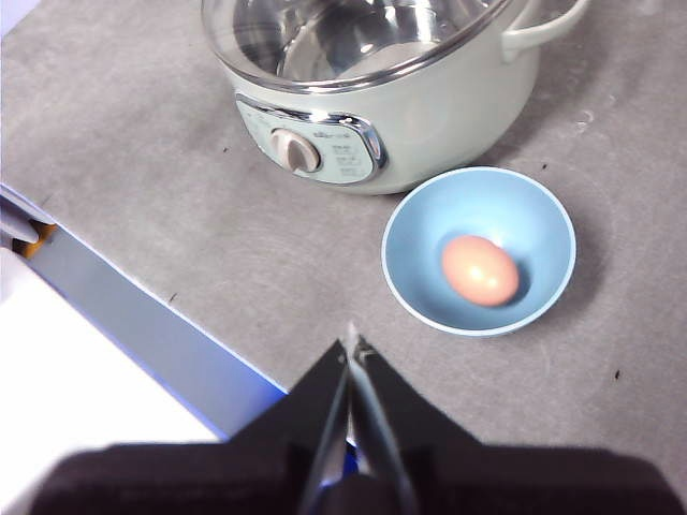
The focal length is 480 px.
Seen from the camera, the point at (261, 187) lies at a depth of 0.46 meters.
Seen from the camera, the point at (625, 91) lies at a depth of 0.40 meters.
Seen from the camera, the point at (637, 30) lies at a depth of 0.42 meters.
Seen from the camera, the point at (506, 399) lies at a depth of 0.32 meters.
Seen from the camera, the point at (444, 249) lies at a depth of 0.35 meters.
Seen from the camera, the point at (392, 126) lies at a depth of 0.32 meters.
